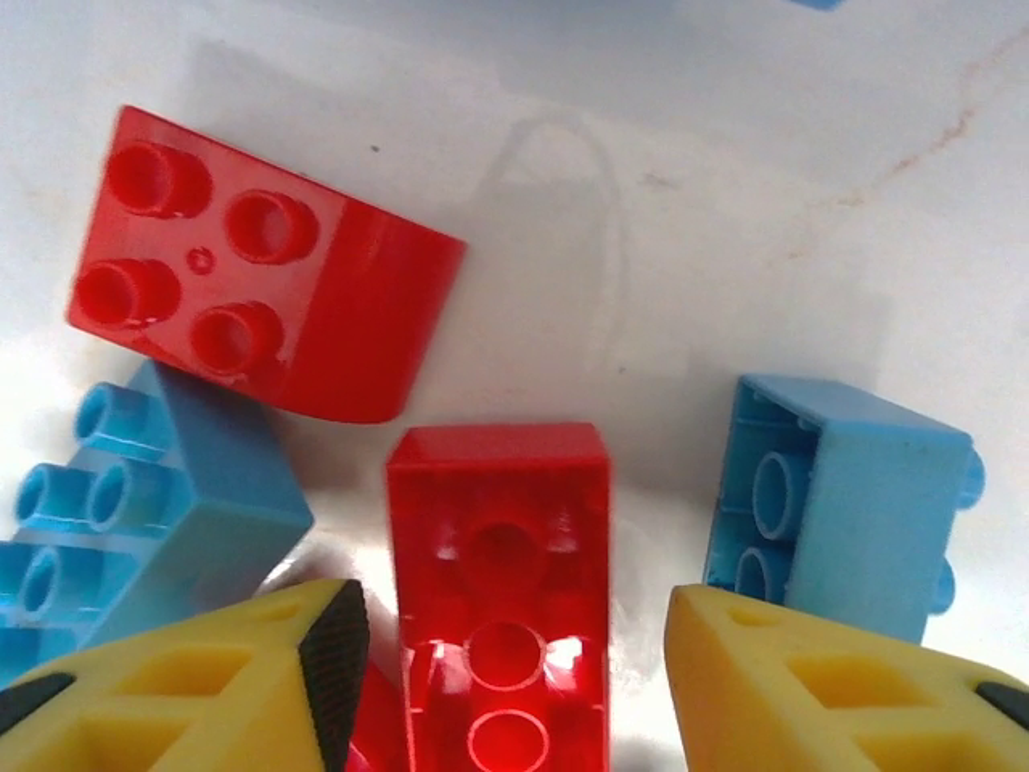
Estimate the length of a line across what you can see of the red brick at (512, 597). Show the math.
Actual span ~ 3.1 cm
Endpoints: (397, 597), (608, 597)
Span in the image = 608 - 397 = 211 px
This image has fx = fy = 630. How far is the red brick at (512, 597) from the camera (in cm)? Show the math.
Depth = focal length * actual span / span in the image = 630 * 3.1 / 211 = 9.3 cm
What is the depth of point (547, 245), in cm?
10.3
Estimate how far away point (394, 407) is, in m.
0.103
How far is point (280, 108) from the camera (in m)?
0.099
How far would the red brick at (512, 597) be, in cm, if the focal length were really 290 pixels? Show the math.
Depth = focal length * actual span / span in the image = 290 * 3.1 / 211 = 4.3 cm
